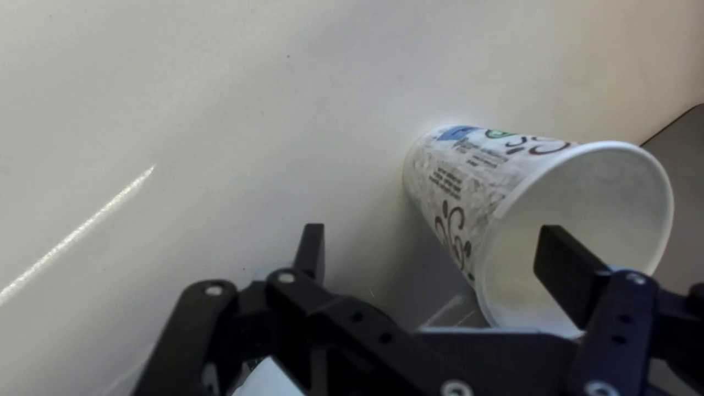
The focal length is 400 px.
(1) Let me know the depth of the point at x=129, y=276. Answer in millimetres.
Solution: 234 millimetres
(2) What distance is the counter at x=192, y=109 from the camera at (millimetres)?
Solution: 212 millimetres
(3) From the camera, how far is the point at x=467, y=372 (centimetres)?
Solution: 8.1 centimetres
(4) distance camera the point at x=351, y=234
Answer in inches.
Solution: 10.5 inches
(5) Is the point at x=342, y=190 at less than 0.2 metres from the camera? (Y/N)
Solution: N
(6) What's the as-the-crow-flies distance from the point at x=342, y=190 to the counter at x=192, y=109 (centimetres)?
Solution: 9.7 centimetres
